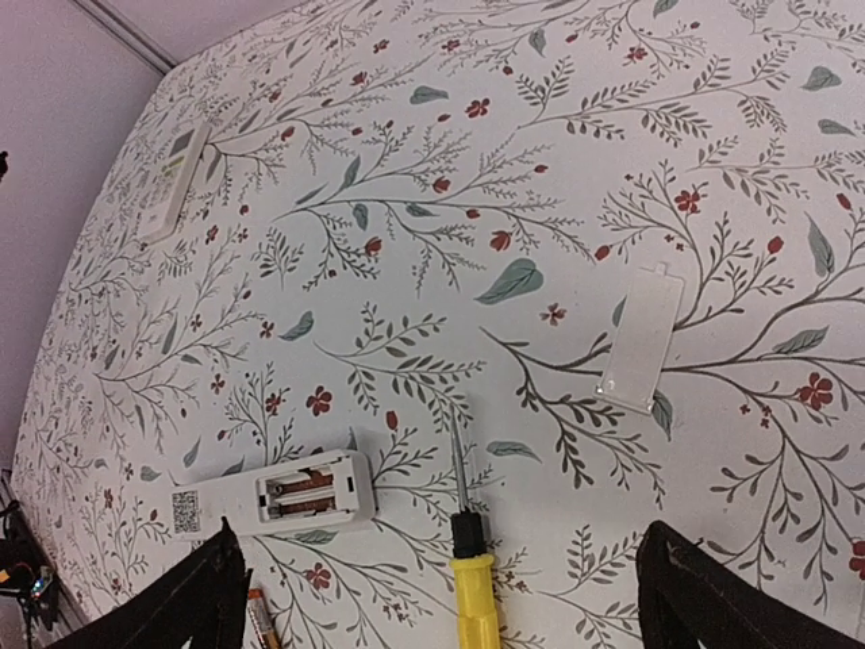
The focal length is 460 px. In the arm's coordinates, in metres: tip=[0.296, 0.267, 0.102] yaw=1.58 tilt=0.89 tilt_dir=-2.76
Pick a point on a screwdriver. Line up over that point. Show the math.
Screwdriver: at (473, 561)
Where the gripper would land: (539, 523)
Gap right in the picture ≈ -0.024 m
Gap up in the picture ≈ -0.014 m
Picture right, in the arm's axes = (cos(yaw), sin(yaw)) = (cos(1.58), sin(1.58)) = (-0.009, 1.000)
Picture up, in the arm's axes = (-sin(yaw), cos(yaw)) = (-1.000, -0.009)
Move = gap right × picture right + gap up × picture up = -0.024 × (-0.009, 1.000) + (-0.014) × (-1.000, -0.009) = (0.014, -0.024) m
Goal = tip + move = (0.296, 0.267) + (0.014, -0.024) = (0.310, 0.243) m
Distance to move = √(0.014² + (-0.024)²) = 0.028 m
Lined up before the move (within 0.02 m)? 0.028 ≥ 0.02, so no
